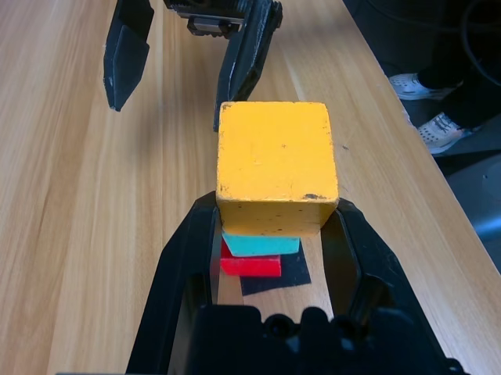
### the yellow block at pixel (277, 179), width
Edge to edge, the yellow block at pixel (277, 179) spans 4 cm.

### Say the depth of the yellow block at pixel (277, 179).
The yellow block at pixel (277, 179) is at a depth of 10 cm.

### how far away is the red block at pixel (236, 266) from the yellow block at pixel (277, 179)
The vector from the yellow block at pixel (277, 179) to the red block at pixel (236, 266) has a length of 12 cm.

